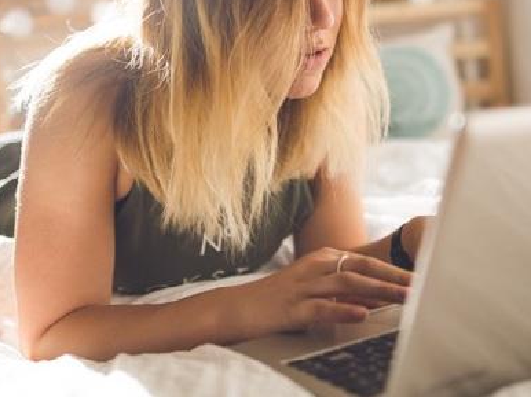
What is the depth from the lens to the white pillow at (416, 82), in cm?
249.6
